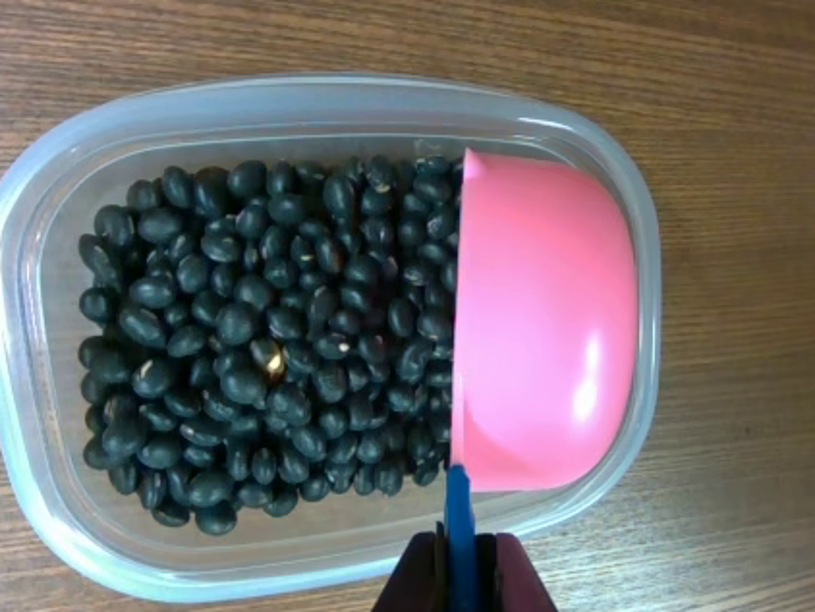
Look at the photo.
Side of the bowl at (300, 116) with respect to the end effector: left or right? I'm going with left.
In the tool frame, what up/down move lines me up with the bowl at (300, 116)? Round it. Go 6 cm up.
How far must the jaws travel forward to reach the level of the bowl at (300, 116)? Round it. Approximately 7 cm.
